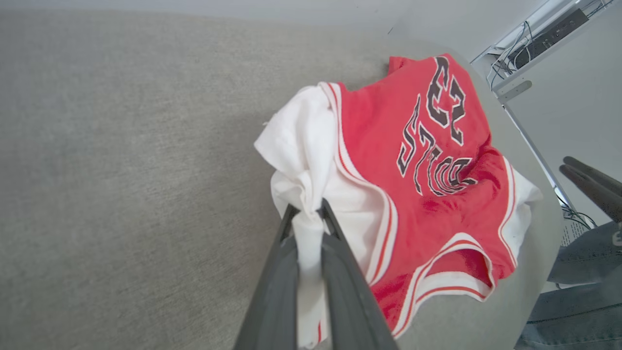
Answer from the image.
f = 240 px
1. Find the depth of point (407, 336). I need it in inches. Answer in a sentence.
The range from the camera to point (407, 336) is 7.9 inches.
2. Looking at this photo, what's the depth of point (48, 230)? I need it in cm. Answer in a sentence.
Point (48, 230) lies at roughly 13.0 centimetres from the camera.
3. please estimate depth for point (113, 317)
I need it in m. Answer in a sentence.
The camera is separated from point (113, 317) by 0.126 metres.
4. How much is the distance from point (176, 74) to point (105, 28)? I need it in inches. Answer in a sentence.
As the crow flies, point (176, 74) to point (105, 28) is 3.1 inches.
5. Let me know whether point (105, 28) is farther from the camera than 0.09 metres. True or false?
true
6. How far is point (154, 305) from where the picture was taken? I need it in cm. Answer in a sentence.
Point (154, 305) lies at roughly 13.5 centimetres from the camera.
